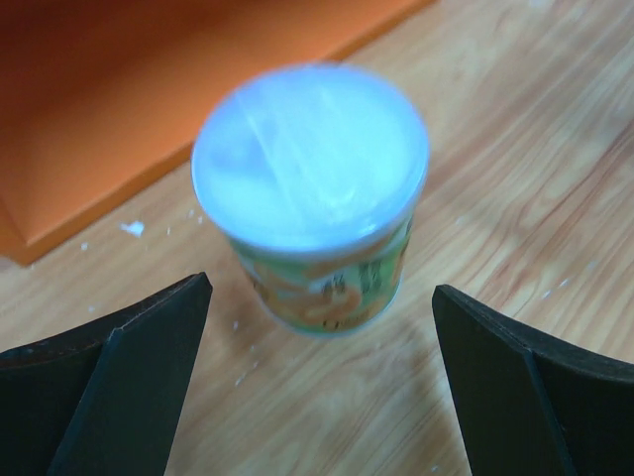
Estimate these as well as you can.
Would the translucent white lid go between two walls 100 millimeters apart? True or false?
True
I want to know how far the translucent white lid is from the camera. Reply in plain English.
Along the camera's viewing axis, the translucent white lid is 118 millimeters out.
